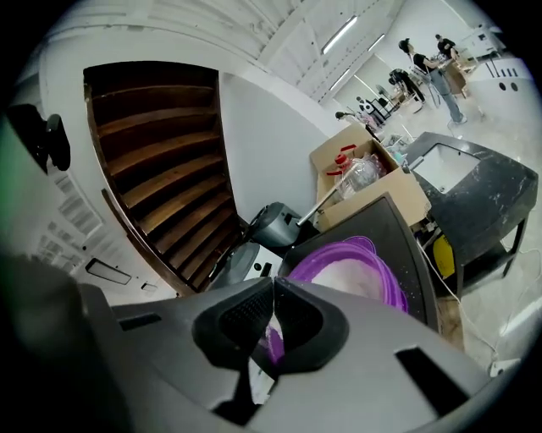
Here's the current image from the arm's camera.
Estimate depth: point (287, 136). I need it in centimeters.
118.8 cm

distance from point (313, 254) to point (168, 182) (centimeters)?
130.2 cm

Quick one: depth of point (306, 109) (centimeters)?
116.1 cm

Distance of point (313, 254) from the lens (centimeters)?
19.9 cm

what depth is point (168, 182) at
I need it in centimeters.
93.6 cm

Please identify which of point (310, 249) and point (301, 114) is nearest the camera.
Point (310, 249)

